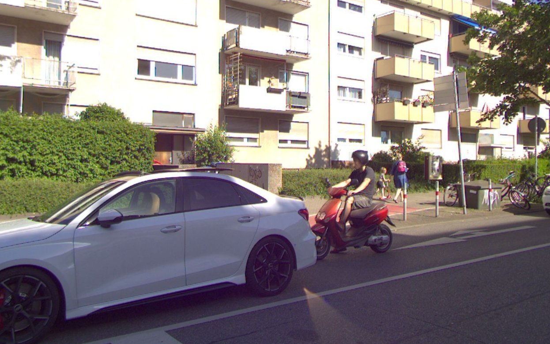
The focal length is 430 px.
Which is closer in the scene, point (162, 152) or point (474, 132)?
point (162, 152)

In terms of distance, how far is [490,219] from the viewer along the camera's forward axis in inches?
456

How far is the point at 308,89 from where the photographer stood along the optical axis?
2362cm

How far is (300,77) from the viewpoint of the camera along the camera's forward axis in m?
25.5

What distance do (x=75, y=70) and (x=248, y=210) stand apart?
49.0 ft

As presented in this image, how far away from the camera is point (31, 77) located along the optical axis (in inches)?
628

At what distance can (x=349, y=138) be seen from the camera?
93.2 ft

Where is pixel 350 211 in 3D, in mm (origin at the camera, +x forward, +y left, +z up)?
(7388, -1222, -619)

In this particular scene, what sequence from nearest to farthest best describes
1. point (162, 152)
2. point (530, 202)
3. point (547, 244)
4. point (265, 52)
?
point (547, 244), point (530, 202), point (162, 152), point (265, 52)

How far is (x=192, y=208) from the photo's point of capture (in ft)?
14.7

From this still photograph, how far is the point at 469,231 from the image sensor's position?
9.60 m

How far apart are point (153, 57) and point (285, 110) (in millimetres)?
8273

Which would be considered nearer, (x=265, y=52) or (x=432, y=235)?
(x=432, y=235)

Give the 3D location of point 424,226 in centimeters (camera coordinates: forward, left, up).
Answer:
(1022, -332, -116)

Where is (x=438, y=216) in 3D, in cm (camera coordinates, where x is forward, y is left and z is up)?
(1189, -420, -108)

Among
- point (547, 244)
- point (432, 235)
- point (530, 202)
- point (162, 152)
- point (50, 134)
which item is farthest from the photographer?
point (162, 152)

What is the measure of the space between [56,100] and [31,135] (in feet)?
16.0

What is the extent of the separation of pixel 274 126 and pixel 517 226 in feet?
50.1

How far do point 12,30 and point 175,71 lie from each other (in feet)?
23.1

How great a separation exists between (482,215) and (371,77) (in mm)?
18170

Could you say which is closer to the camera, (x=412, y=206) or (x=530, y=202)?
(x=412, y=206)

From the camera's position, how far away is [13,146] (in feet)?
39.1

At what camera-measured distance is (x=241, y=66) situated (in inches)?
991
